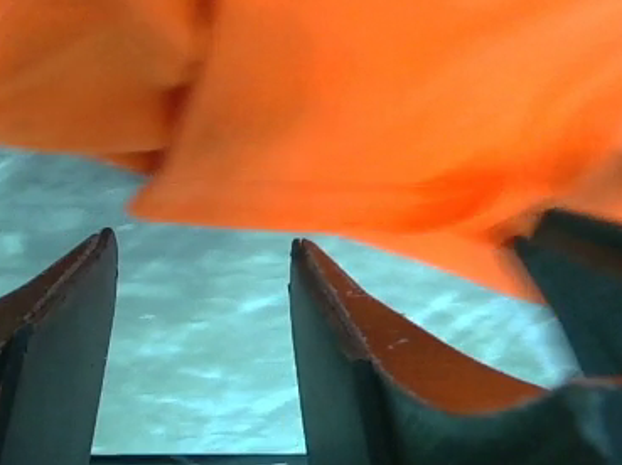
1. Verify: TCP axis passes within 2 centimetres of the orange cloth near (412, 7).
No
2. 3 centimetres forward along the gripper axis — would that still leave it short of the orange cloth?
Yes
